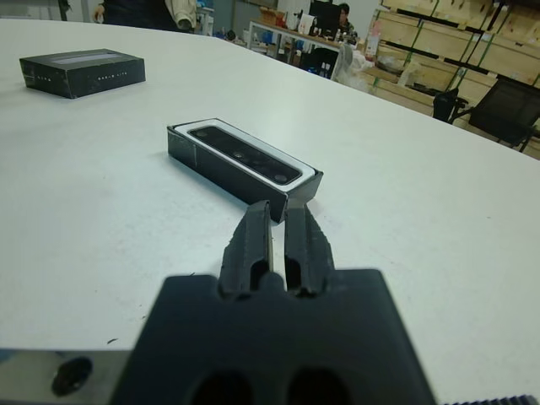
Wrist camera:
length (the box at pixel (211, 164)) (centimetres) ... 11.2
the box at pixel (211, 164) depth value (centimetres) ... 16.7
